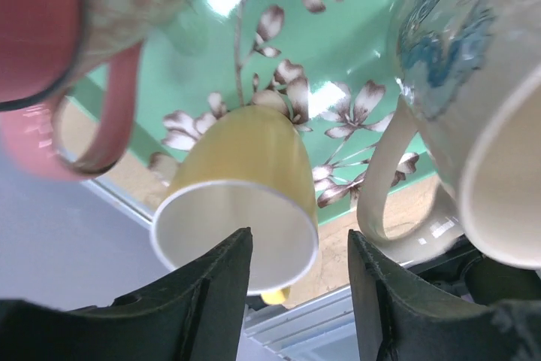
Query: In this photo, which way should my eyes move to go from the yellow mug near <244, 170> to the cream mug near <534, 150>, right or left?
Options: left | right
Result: right
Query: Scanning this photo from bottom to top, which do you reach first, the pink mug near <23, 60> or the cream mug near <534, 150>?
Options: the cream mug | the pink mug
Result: the cream mug
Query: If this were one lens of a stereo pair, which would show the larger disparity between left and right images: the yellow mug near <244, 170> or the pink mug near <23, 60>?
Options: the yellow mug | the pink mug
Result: the pink mug
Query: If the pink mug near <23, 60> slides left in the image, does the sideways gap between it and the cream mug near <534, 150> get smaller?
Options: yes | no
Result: no
